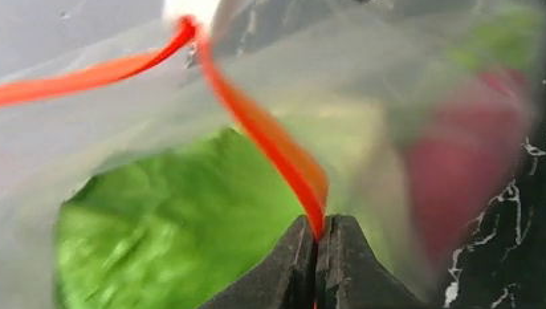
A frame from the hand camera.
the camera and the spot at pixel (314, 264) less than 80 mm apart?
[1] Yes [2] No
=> [2] No
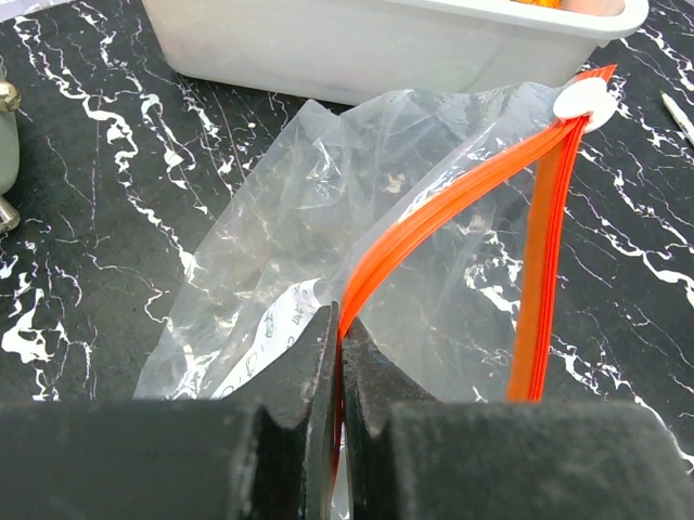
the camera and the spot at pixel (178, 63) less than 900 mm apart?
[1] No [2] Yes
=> [2] Yes
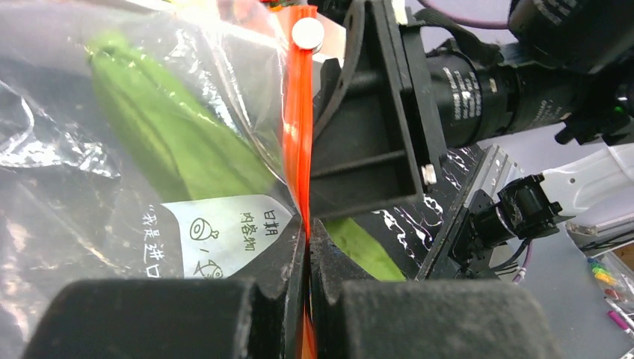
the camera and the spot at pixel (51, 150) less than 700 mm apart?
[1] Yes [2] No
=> [1] Yes
